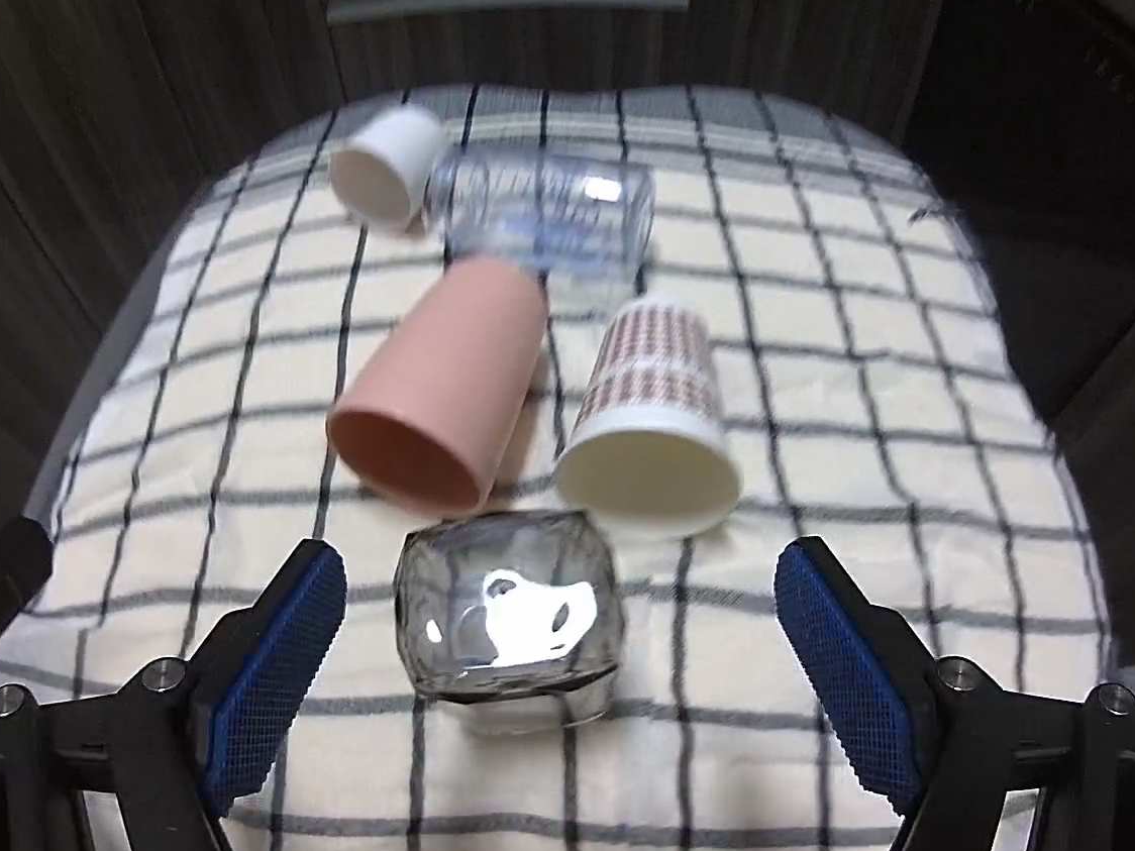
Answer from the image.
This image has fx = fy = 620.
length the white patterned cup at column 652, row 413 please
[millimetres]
Approximately 92 millimetres.
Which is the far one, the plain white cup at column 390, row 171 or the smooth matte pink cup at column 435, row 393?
The plain white cup.
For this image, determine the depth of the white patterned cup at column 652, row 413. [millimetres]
Approximately 218 millimetres.
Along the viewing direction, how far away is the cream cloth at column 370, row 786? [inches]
Approximately 8 inches.
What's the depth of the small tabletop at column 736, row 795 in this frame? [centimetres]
Approximately 19 centimetres.
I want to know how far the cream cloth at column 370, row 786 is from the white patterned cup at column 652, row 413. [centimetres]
Approximately 18 centimetres.
